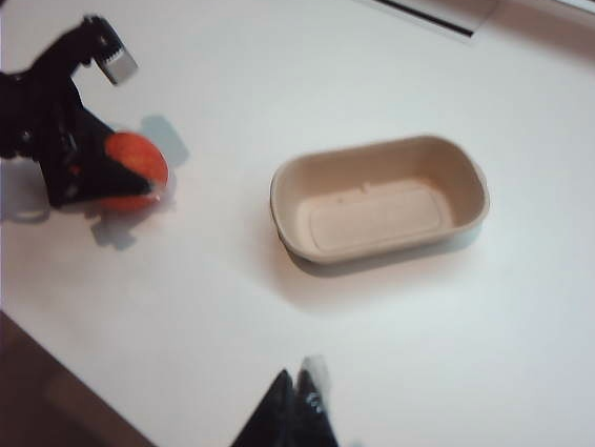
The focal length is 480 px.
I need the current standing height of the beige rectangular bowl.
47 mm
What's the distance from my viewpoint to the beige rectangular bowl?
468 mm
